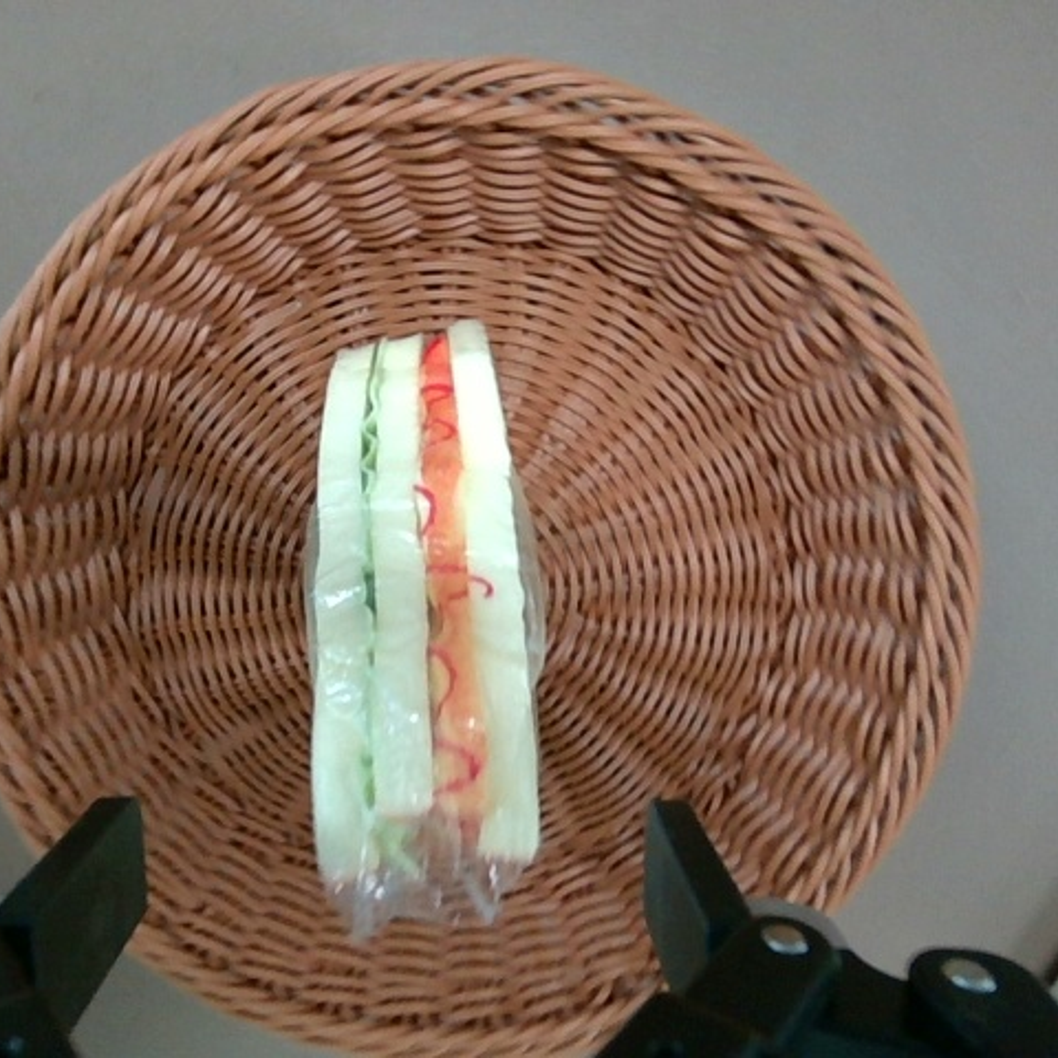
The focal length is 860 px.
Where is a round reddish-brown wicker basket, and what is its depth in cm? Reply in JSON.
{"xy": [739, 441], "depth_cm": 27.5}
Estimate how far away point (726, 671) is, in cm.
28.8
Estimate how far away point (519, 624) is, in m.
0.195
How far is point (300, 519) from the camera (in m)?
0.279
